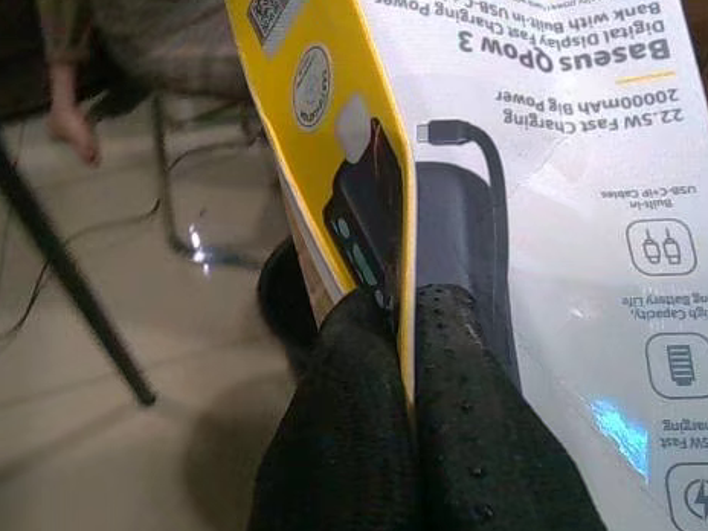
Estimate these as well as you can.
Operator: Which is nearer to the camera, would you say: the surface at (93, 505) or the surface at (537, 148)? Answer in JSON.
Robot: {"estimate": "surface at (537, 148)"}
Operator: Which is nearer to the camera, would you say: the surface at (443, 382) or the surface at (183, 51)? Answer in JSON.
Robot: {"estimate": "surface at (443, 382)"}
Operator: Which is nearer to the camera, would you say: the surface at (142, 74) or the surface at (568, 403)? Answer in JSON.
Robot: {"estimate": "surface at (568, 403)"}
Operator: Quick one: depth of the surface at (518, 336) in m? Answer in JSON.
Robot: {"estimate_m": 0.111}
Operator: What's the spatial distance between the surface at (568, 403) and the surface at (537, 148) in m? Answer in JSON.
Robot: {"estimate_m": 0.051}
